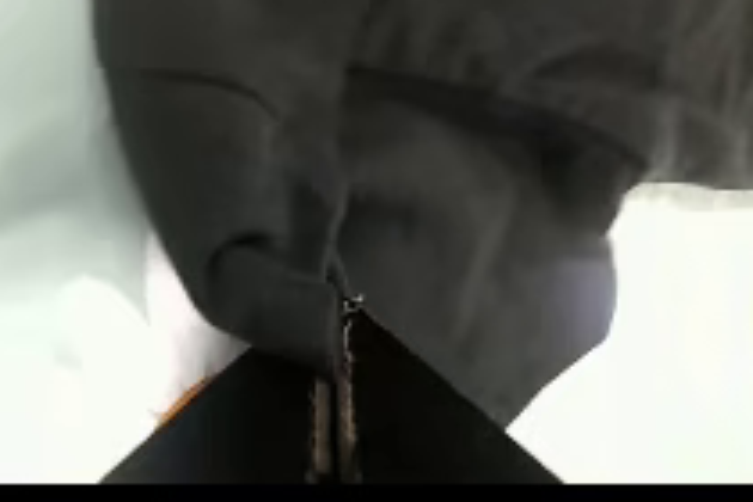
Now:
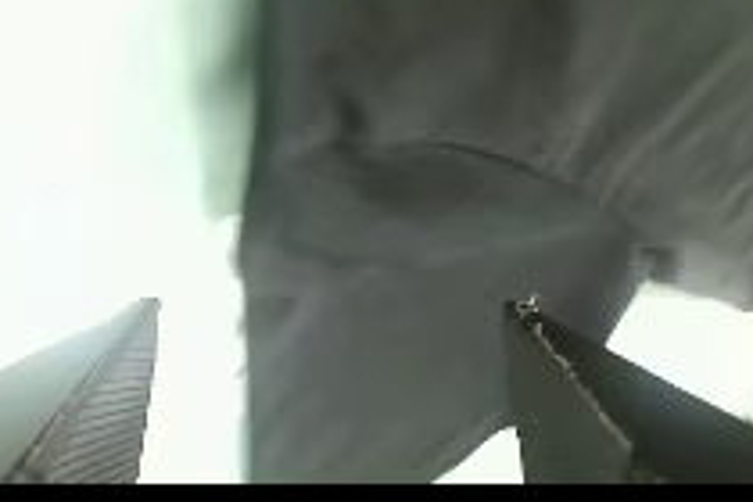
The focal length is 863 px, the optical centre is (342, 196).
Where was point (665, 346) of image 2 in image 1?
[718, 341]
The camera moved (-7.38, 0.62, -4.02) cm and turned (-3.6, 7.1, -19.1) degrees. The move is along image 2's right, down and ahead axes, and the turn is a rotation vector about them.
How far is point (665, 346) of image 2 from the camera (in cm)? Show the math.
Match in image 1: (718, 341)
Lens distortion: small
With the camera's turn undone = (718, 341) rotated by (3.6, -7.1, 19.1) degrees = (540, 374)
Shift in x = 540 - 665 = -125 px
Pixels from centre = 540 - 342 = 198 px
Depth = (focal length · move right - pixels from centre · move ahead) / shift = (863 · (-7.38) - 198 · (-4.02)) / (-125) = (-6368.94 - (-795.96)) / (-125) = -5572.98 / (-125) = 44.6 cm
